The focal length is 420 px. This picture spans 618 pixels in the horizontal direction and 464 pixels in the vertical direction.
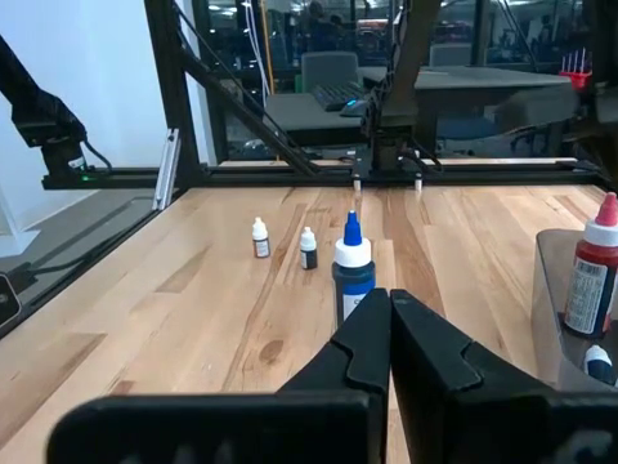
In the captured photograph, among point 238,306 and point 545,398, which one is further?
point 238,306

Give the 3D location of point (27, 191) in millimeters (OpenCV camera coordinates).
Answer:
(-1857, -269, 2957)

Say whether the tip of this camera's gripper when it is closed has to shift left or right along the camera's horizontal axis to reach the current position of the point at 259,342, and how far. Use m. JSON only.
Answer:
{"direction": "left", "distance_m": 0.064}

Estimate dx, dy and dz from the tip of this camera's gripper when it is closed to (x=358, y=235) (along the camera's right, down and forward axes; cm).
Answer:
(1.6, -1.6, 20.5)

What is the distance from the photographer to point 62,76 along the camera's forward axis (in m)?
3.085

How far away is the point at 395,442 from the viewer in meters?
0.265

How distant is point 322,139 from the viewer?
101.8 centimetres

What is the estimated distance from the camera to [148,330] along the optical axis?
40.0cm

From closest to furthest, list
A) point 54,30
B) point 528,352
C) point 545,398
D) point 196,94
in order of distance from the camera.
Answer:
point 545,398 < point 528,352 < point 196,94 < point 54,30

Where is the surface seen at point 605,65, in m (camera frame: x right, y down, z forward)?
(0.180, -0.102, 0.235)

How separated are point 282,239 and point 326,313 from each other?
0.186 meters

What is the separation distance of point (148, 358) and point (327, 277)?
0.193 metres

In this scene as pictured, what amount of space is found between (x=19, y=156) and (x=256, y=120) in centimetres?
278.3

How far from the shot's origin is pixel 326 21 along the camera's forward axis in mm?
3267

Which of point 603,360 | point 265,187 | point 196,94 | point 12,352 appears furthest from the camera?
point 196,94

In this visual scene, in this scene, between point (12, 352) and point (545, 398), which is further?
point (12, 352)

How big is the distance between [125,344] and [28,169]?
122.16 inches

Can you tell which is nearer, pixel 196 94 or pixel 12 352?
pixel 12 352

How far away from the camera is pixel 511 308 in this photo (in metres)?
0.384

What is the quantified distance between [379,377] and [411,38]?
576mm

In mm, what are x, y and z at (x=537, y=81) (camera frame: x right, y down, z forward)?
(581, -382, 1004)

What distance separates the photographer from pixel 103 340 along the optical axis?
0.391 m

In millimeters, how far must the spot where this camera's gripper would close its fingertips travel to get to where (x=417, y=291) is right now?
331

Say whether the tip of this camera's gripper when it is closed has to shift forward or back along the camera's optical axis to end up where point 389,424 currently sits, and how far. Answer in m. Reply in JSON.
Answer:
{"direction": "forward", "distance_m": 0.171}

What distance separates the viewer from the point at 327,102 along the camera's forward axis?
1250 mm

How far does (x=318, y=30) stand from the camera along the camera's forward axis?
10.828ft

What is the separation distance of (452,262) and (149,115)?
11.993 ft
